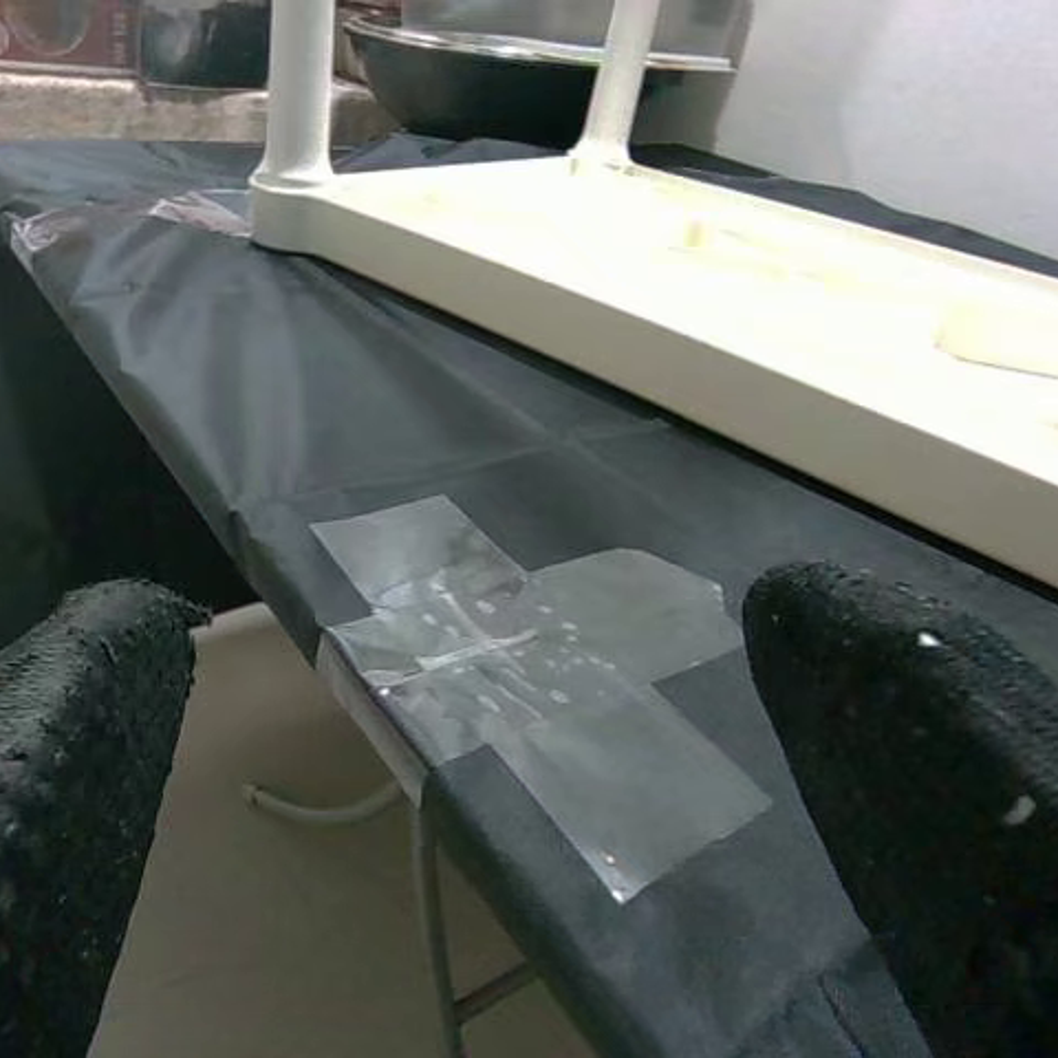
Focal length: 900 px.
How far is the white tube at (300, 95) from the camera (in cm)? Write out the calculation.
True size ~ 3.6 cm
Edge pixels: (269, 95), (330, 96)
Size in the image = sqrt((330 - 269)**2 + (96 - 95)**2) = 61 px
Depth = focal length * true size / size in the image = 900 * 3.6 / 61 = 53.1 cm
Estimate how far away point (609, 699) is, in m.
0.25
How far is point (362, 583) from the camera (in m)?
0.28
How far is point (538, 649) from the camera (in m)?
0.27
